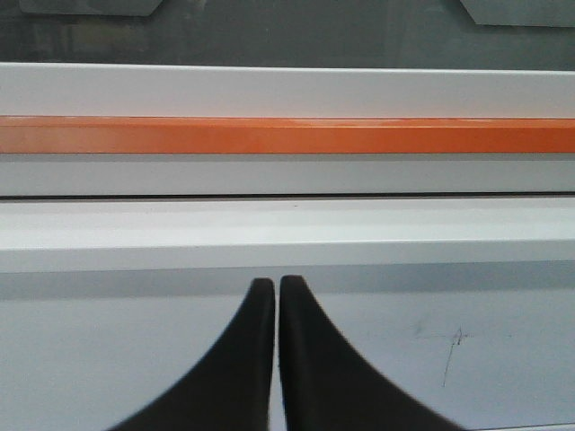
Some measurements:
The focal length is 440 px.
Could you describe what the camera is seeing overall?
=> The view is filled with pale horizontal bands, with an orange strip running across the upper part and a dark, glossy-looking area above it. Below is a flat grey surface with a few thin dark marks at the right. Two dark, tapering shapes that look like gripper fingers rise from the bottom edge near the middle.
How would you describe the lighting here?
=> Soft, even and slightly dim
What's the depth of the orange bar at pixel <287, 136> in this frame? Report lengths in centimeters.
=> 32.0 centimeters
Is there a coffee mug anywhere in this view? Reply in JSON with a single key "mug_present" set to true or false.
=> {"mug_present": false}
